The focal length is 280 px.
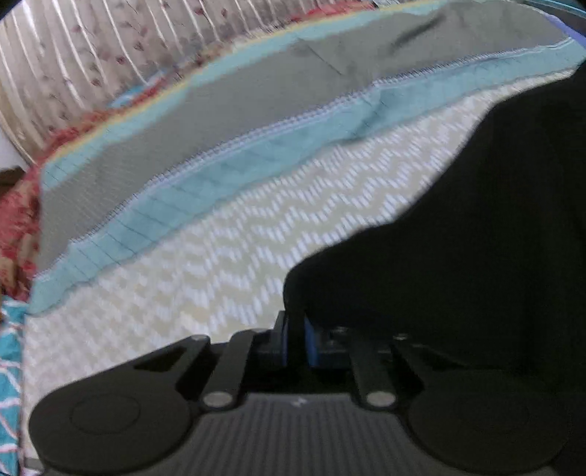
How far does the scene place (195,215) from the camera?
1.092 feet

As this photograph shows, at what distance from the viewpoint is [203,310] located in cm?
21.8

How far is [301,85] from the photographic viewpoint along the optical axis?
0.386 m

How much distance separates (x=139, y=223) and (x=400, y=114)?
1.268ft

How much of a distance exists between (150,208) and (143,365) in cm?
33.3

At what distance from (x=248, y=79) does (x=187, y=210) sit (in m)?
0.269

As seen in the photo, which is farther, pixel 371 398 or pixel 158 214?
pixel 158 214

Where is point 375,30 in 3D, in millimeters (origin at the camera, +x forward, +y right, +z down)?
(411, 156, -409)

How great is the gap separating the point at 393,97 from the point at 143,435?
1.360 ft

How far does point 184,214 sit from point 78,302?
22.6cm

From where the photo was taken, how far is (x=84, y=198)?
0.422 metres

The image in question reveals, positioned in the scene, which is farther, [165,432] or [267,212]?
[267,212]

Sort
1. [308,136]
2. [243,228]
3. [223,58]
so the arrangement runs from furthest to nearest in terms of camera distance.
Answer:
[223,58] > [308,136] > [243,228]

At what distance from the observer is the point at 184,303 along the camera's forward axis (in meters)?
0.233

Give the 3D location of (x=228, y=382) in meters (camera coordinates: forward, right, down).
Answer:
(0.064, -0.017, 0.038)

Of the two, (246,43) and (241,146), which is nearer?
(241,146)

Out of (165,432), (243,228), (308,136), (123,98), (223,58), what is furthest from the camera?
(123,98)

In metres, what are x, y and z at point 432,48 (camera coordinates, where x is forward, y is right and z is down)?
(0.356, 0.241, -0.339)

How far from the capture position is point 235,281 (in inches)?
8.96

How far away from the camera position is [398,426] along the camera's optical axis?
0.158 feet

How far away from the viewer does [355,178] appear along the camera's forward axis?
10.37 inches

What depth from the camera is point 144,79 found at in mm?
873

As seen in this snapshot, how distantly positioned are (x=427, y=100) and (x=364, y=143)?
13.3cm
